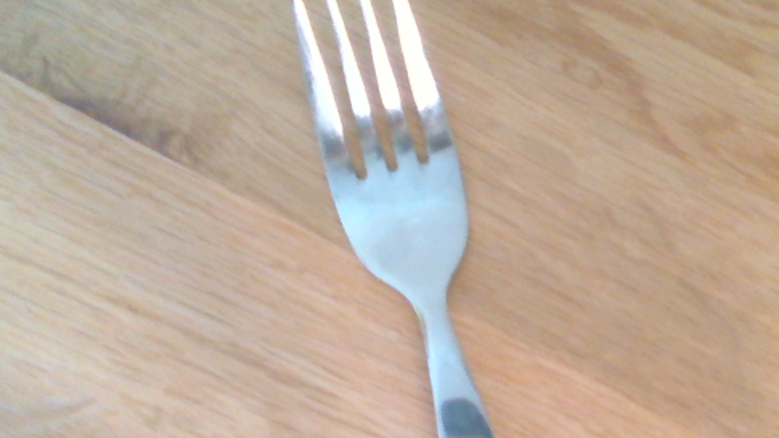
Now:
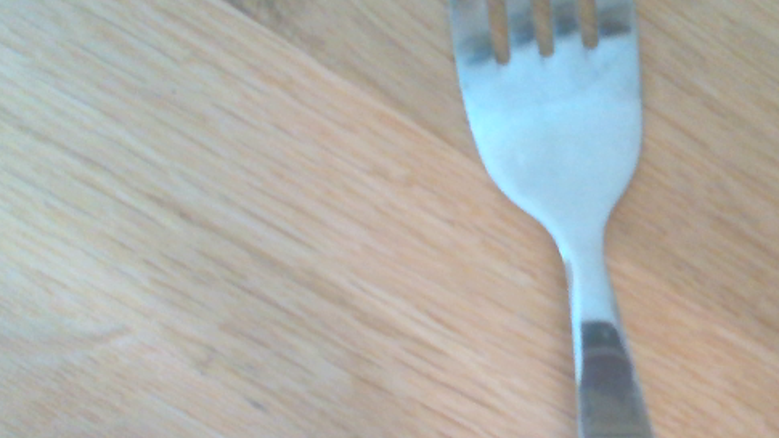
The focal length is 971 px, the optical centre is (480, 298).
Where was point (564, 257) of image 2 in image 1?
[419, 315]
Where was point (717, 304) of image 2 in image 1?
[538, 341]
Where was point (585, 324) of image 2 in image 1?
[437, 363]
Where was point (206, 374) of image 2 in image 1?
[155, 429]
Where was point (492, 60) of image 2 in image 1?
[353, 176]
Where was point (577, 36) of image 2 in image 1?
[413, 154]
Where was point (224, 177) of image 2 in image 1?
[161, 279]
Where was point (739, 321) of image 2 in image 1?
[556, 353]
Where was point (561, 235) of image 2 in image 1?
[416, 299]
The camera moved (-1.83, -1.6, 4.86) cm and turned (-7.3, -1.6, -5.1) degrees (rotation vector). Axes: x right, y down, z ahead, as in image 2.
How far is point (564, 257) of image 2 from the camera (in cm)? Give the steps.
In image 1: (419, 315)
Lens distortion: small
With the camera's turn undone = (419, 315) rotated by (7.3, 1.6, 5.1) degrees = (450, 187)
Parallax in x = 450 - 564 = -114 px
Pixels from centre = 450 - 480 = -30 px
Depth = (focal length × move right - pixels from centre × move ahead) / parallax = (971 × (-1.83) - (-30) × 4.86) / (-114) = (-1776.93 - (-145.8)) / (-114) = -1631.13 / (-114) = 14.3 cm
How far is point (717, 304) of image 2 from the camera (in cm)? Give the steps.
In image 1: (538, 341)
Lens distortion: small
With the camera's turn undone = (538, 341) rotated by (7.3, 1.6, 5.1) degrees = (567, 223)
Parallax in x = 567 - 717 = -150 px
Pixels from centre = 567 - 480 = 87 px
Depth = (focal length × move right - pixels from centre × move ahead) / parallax = (971 × (-1.83) - 87 × 4.86) / (-150) = (-1776.93 - 422.82) / (-150) = -2199.75 / (-150) = 14.7 cm
